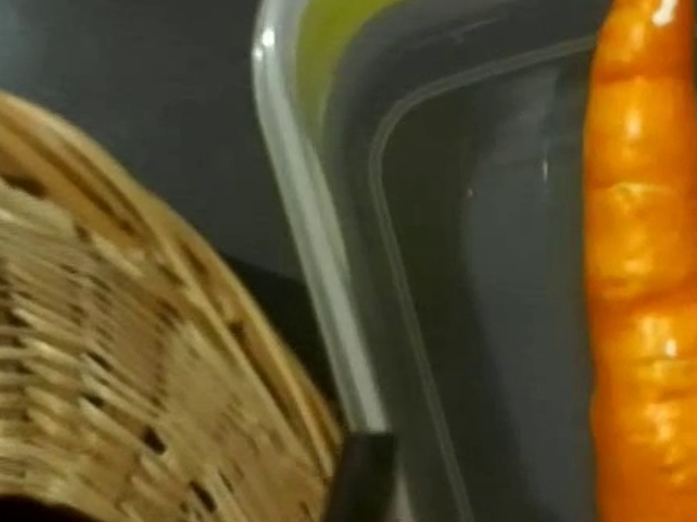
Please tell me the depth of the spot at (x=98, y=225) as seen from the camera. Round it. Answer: 6 inches.
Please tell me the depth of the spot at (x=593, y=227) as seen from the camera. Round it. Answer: 8 inches.
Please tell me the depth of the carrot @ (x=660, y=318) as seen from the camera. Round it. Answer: 8 inches.
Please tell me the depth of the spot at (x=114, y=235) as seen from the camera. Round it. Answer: 6 inches.
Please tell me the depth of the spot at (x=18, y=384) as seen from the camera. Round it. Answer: 8 inches.
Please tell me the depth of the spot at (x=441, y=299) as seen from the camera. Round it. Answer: 9 inches.
